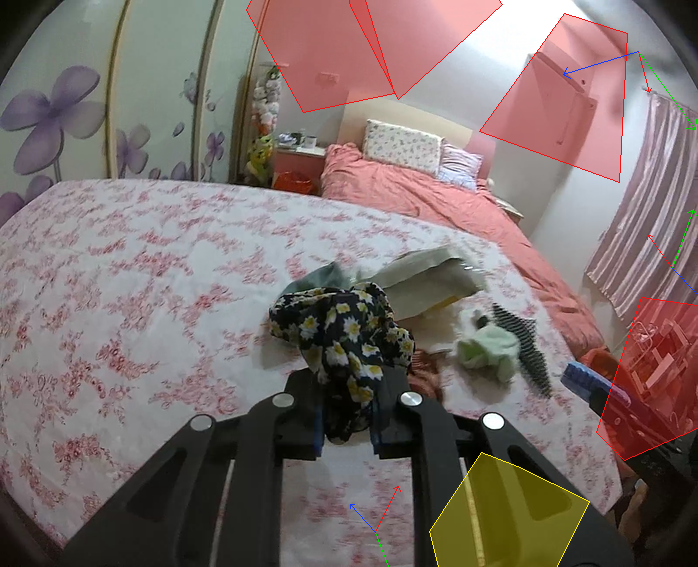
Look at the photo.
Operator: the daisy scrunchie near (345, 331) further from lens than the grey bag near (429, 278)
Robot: no
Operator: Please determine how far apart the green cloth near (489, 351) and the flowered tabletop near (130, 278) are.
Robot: roughly 1.3 ft
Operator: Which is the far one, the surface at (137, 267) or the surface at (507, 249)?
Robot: the surface at (507, 249)
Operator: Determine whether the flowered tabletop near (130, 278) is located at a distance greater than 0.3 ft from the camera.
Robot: yes
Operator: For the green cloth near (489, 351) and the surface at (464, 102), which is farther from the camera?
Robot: the surface at (464, 102)
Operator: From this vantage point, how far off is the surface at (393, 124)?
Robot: roughly 6.5 ft
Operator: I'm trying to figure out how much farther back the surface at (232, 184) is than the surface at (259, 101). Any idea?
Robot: roughly 1.5 ft
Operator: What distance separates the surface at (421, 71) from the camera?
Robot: roughly 5.7 ft
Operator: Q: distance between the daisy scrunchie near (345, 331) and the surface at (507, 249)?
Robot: roughly 4.9 ft
